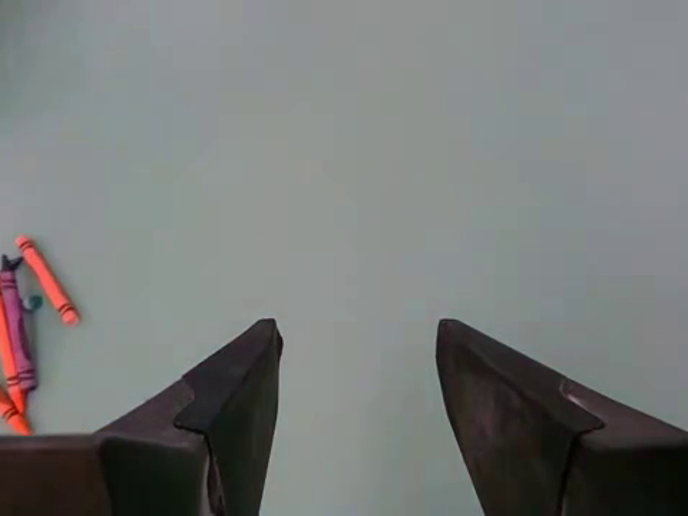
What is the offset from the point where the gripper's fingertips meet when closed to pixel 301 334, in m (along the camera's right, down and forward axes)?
(-0.027, 0.022, 0.144)

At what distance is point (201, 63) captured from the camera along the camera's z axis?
316 mm

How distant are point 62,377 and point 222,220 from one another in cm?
14.0

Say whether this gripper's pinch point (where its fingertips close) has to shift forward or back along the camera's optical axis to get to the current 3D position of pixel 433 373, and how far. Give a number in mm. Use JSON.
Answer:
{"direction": "forward", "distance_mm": 125}

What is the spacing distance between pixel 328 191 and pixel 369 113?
0.05 metres

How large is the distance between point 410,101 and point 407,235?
3.27 inches

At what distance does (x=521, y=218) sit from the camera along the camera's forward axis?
24.6cm

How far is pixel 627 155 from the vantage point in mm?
243

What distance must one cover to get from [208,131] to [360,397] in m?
0.19

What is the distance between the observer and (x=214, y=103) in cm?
30.6

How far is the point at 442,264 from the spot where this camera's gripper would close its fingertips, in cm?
14.7

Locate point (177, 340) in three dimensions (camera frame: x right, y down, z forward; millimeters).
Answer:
(-99, 49, 267)

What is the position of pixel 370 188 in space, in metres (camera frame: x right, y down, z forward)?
(0.015, -0.040, 0.268)

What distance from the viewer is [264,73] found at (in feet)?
0.99

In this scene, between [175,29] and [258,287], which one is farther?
[175,29]

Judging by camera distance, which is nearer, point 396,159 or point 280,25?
point 396,159

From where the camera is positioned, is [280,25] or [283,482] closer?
[283,482]

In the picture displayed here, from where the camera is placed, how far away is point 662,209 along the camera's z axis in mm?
232

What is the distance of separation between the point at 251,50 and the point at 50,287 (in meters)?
0.20

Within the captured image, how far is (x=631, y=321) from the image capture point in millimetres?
221

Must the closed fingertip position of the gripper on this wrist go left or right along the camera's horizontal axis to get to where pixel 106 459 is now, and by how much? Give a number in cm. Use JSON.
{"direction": "left", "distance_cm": 2.2}

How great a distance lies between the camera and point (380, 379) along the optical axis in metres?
0.24

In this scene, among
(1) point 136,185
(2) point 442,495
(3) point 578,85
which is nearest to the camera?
(2) point 442,495

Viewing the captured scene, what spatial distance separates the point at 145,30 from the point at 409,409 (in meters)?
0.32

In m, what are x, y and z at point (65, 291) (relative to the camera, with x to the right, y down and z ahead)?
(-0.183, 0.022, 0.292)

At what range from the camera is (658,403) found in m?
0.21

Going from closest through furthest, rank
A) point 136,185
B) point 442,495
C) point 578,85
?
point 442,495, point 578,85, point 136,185
